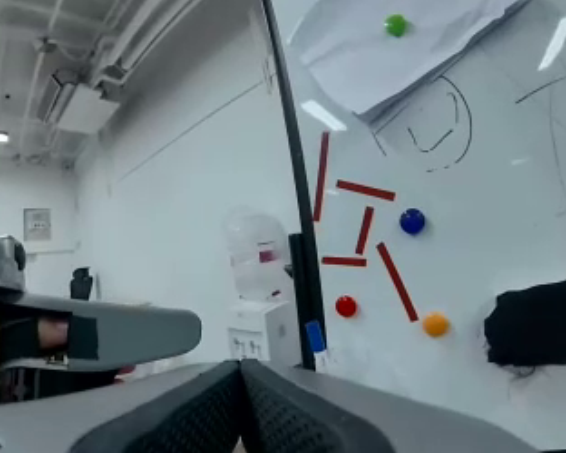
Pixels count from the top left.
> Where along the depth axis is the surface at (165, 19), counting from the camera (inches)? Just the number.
59.9
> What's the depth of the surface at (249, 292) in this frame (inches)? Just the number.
54.8
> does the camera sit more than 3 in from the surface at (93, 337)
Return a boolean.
true
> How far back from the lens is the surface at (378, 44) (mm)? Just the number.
335
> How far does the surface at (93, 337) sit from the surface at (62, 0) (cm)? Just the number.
244.3
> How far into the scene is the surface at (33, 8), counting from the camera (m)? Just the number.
1.323
